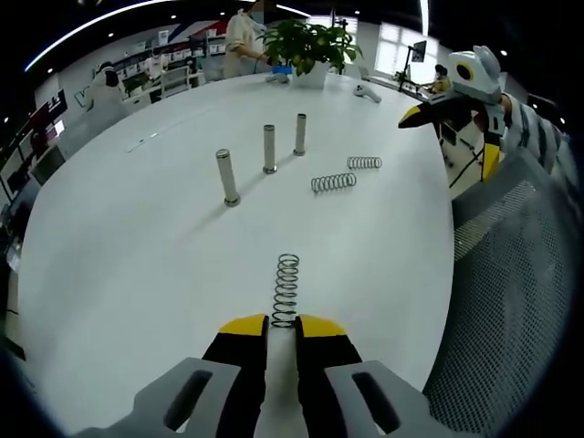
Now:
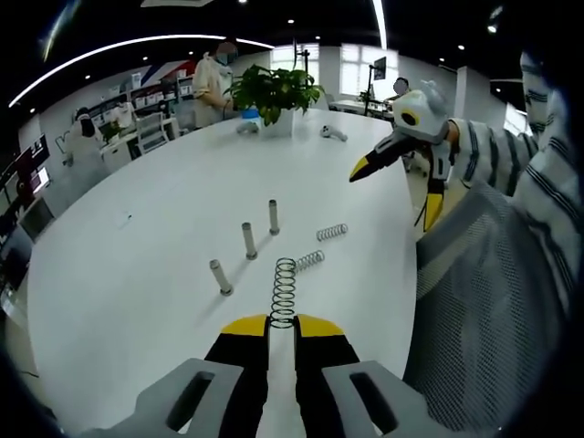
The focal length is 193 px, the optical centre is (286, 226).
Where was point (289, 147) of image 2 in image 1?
[320, 97]
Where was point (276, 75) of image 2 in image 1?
[312, 29]
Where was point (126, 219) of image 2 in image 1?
[138, 143]
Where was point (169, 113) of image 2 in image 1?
[196, 69]
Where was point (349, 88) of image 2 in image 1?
[384, 66]
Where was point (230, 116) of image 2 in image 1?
[260, 71]
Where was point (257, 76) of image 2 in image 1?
[293, 27]
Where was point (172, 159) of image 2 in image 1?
[195, 99]
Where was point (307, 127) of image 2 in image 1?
[340, 87]
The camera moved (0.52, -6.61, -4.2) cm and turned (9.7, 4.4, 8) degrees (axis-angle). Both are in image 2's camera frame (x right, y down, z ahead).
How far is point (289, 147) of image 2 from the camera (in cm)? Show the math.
Match in image 1: (320, 97)
Lens distortion: too large to triangulate
Estimated depth ≈ 65.4 cm
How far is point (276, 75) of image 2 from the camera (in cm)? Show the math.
Match in image 1: (312, 29)
Lens distortion: too large to triangulate
Estimated depth ≈ 58.0 cm
